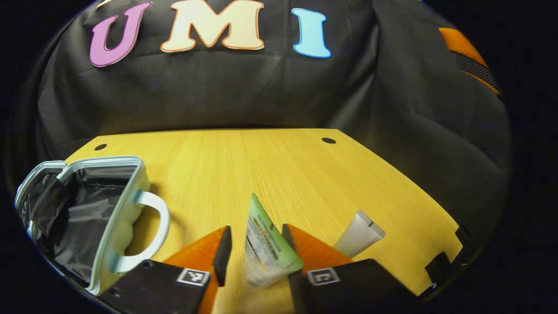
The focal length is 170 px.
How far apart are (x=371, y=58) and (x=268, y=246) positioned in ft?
2.764

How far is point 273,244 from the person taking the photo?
0.277ft

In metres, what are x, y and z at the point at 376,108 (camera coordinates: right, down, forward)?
(0.463, -0.253, 0.683)

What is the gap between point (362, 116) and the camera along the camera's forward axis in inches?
28.60

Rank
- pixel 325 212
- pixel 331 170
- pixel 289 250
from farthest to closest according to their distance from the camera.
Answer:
pixel 331 170
pixel 325 212
pixel 289 250

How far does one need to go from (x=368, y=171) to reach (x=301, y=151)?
0.694 ft

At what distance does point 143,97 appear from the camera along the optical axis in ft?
1.396

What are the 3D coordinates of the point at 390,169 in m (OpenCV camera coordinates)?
(0.370, 0.047, 0.473)

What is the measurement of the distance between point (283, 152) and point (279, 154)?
0.059 feet

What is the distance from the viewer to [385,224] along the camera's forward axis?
261mm

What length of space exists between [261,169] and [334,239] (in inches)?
9.31

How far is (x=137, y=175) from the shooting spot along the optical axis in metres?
0.202

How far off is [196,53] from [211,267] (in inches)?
23.51

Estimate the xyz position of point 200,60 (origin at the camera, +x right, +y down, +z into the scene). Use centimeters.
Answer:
(-23.9, -35.6, 42.3)

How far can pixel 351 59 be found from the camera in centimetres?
55.1

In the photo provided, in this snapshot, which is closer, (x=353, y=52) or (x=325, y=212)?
(x=325, y=212)

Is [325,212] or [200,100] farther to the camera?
[200,100]

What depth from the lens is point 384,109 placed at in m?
0.631

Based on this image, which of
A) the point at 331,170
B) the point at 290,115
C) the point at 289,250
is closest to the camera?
the point at 289,250

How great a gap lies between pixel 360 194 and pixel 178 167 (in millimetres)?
424

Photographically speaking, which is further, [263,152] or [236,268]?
[263,152]

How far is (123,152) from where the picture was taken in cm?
36.3

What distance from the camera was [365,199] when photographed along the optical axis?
33.2 centimetres
